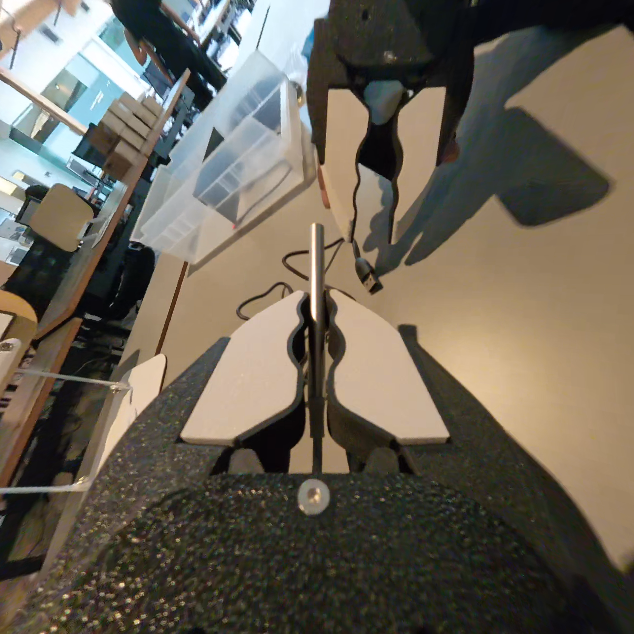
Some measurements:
Measured from the camera, the surface at (37, 527) is 245 cm away.
The surface at (30, 500) is at a depth of 119 cm.
The estimated depth of the surface at (454, 362) from the camera is 17 cm.
The surface at (49, 192) sits 145 cm from the camera.
The distance between the lens and the surface at (96, 147) is 211 cm.
The surface at (423, 291) has a depth from the camera of 20 cm.
From the surface at (454, 362) to the surface at (423, 291) it is 6 cm.
